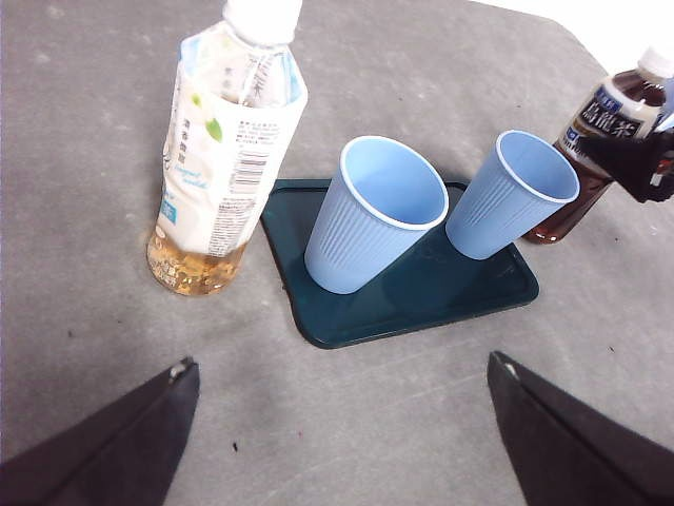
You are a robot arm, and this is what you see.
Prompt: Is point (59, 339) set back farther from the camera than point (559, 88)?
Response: Nope.

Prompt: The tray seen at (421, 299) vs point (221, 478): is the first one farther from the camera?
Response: Yep.

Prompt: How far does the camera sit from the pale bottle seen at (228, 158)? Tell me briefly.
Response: It's about 24.5 centimetres away.

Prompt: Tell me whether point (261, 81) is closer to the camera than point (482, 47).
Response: Yep.

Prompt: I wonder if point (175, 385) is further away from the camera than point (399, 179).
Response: Nope.

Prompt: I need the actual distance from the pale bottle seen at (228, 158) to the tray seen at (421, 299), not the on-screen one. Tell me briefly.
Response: Best guess: 24.9 centimetres.

